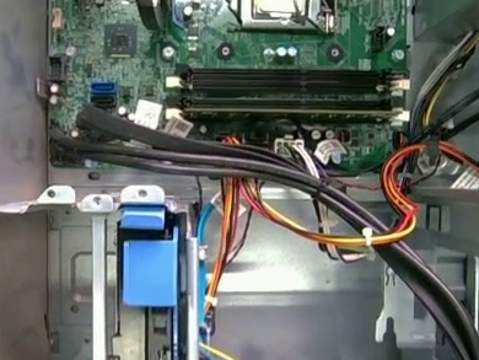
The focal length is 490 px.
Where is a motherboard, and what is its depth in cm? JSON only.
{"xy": [213, 19], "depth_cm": 32.9}
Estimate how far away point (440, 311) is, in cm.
23.5
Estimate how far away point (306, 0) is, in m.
0.32
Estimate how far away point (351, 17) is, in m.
0.33
